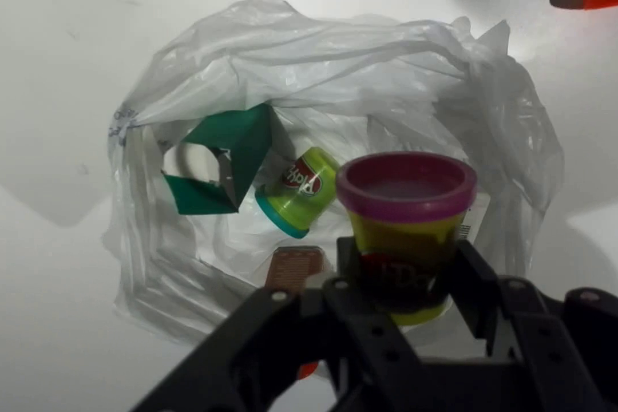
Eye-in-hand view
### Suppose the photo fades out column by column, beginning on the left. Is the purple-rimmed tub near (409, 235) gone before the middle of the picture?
no

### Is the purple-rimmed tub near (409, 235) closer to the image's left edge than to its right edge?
no

